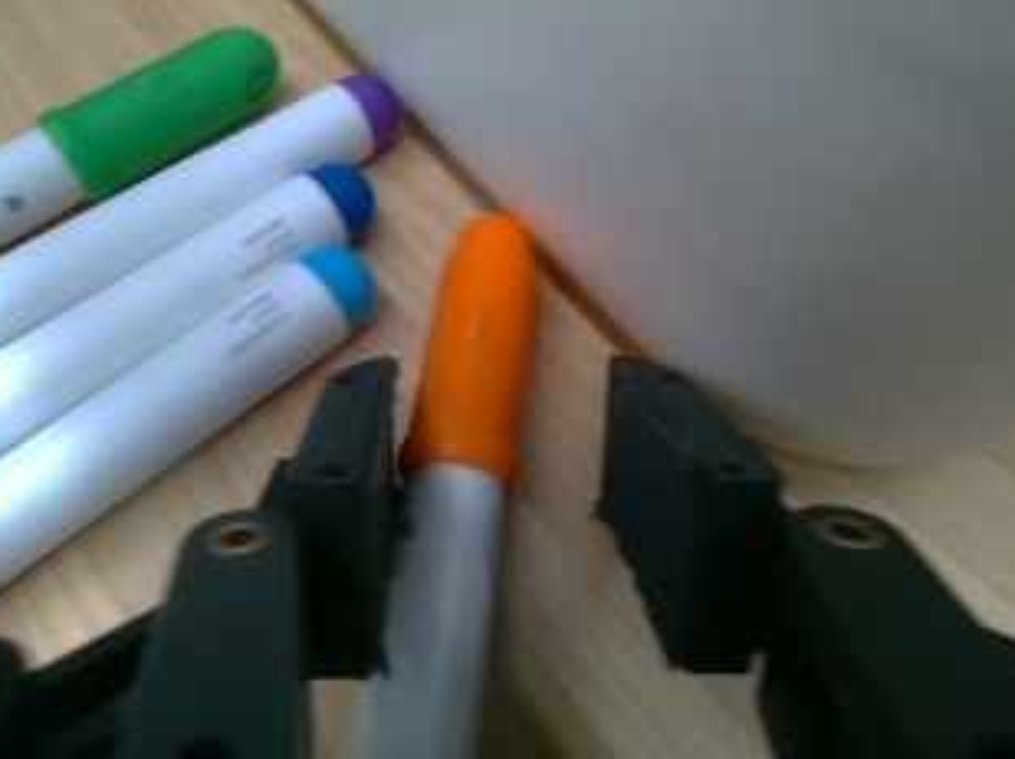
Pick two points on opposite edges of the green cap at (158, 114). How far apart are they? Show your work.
Physical size ≈ 4.4 cm
Opposite edges: (66, 159), (273, 60)
Size in the image = √((273 − 66)² + (159 − 60)²) = 229 px
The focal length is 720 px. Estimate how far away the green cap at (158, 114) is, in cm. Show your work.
Distance = focal length × physical size / size in the image = 720 × 4.4 / 229 = 13.8 cm
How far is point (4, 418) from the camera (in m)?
0.101
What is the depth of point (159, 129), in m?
0.133
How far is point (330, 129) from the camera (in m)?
0.130
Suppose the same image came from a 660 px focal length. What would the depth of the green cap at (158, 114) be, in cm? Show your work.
Distance = focal length × physical size / size in the image = 660 × 4.4 / 229 = 12.7 cm
